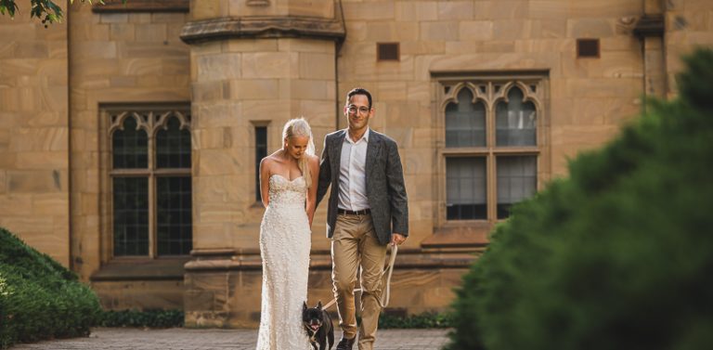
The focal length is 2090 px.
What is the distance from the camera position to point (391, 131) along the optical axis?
1010 inches

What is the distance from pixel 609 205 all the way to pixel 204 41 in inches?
791

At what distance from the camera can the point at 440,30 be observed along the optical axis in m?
25.8

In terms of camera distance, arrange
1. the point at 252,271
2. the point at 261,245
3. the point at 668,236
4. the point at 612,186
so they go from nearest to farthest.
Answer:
the point at 668,236 < the point at 612,186 < the point at 261,245 < the point at 252,271

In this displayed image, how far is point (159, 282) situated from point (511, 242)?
19.3 meters

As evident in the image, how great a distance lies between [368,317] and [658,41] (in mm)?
10695

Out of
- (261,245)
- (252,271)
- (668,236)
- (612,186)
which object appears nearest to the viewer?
(668,236)

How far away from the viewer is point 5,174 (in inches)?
1065

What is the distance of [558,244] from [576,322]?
55cm

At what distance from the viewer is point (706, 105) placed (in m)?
6.65

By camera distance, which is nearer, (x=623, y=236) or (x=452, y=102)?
(x=623, y=236)

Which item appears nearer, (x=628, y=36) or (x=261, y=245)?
(x=261, y=245)

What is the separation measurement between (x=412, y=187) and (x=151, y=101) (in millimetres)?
3996

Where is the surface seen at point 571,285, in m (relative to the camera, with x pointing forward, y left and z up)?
(4.99, -0.51, -0.26)

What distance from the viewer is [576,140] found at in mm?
25662

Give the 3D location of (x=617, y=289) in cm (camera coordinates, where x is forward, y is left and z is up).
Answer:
(468, -59, -26)

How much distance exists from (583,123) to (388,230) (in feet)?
33.8

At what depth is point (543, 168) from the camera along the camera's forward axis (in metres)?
25.8

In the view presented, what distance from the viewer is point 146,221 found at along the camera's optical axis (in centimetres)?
2799

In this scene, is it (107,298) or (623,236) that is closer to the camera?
(623,236)

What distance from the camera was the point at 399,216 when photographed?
617 inches

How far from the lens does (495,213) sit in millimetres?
26038

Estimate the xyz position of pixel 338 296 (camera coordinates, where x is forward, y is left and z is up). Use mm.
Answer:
(15785, 137, -919)
